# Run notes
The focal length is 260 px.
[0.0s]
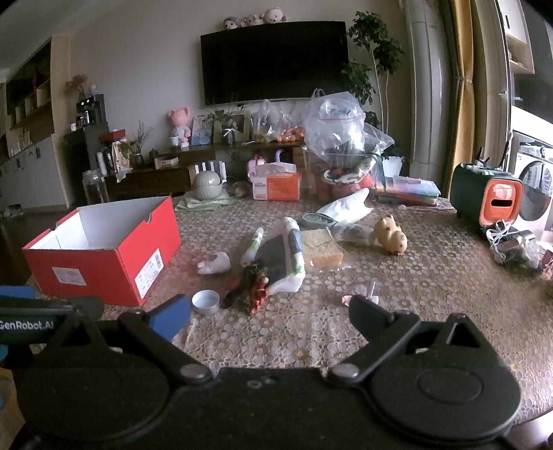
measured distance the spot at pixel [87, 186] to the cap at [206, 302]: 50cm
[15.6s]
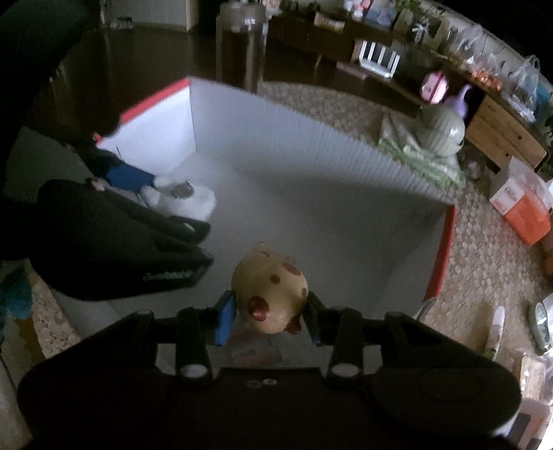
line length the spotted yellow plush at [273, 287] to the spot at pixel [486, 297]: 30cm
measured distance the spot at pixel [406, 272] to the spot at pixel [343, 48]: 171cm
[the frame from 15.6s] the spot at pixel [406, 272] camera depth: 19cm
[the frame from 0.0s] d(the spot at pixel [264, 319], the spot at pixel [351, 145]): 47cm
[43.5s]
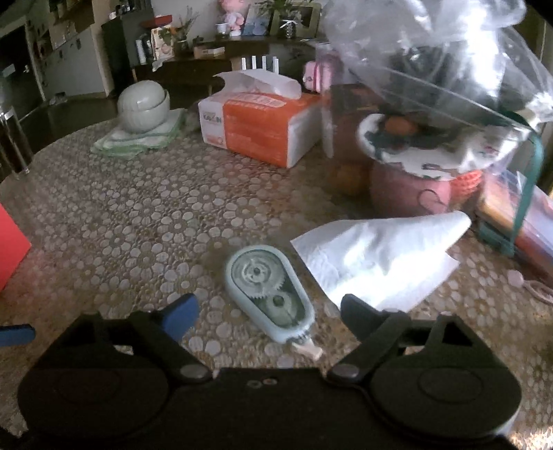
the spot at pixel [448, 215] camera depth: 16cm
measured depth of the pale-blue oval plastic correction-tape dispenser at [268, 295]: 17cm
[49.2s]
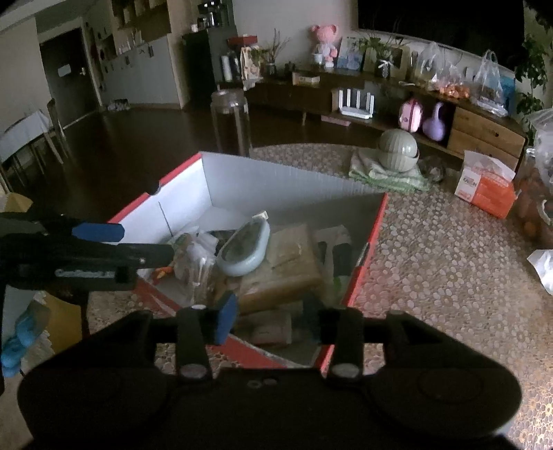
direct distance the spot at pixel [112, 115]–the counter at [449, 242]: 452cm
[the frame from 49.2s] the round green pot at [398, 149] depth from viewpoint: 43cm
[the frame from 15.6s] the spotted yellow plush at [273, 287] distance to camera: 12cm
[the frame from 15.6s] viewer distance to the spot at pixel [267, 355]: 19cm
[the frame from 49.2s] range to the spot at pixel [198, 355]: 6cm
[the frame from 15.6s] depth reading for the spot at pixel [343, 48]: 130cm
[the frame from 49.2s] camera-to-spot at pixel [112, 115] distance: 325cm
